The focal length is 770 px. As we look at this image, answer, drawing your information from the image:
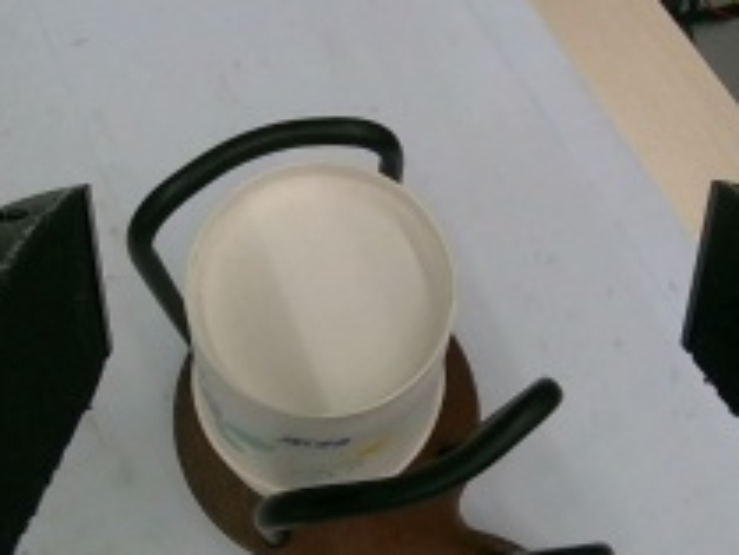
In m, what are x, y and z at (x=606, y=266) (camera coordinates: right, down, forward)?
(0.093, -0.004, 0.308)

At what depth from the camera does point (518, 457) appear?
0.280m

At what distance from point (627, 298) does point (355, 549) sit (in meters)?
0.142

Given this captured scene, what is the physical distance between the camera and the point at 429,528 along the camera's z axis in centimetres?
25.9

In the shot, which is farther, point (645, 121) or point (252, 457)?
point (645, 121)

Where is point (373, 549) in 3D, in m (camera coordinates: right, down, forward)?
(0.001, 0.090, 0.255)

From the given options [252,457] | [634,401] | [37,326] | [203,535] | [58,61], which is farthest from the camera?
[58,61]

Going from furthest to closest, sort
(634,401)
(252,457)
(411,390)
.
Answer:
(634,401), (252,457), (411,390)

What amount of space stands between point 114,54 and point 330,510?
25.3cm

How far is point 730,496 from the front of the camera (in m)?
0.283

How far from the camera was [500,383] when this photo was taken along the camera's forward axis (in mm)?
289

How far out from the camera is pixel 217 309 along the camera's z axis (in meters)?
0.151

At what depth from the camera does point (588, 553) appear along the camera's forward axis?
0.150 m

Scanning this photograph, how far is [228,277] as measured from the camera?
154 millimetres

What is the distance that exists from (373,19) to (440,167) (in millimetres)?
80

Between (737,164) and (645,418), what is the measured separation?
0.138m

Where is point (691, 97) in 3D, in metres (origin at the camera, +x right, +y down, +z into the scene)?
(0.150, -0.084, 0.364)

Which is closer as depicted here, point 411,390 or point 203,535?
point 411,390

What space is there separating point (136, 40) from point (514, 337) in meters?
0.205

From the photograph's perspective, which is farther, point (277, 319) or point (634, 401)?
point (634, 401)

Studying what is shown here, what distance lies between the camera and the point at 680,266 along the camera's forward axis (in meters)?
0.310

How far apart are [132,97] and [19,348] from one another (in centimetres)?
26.1

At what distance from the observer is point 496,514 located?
0.896ft
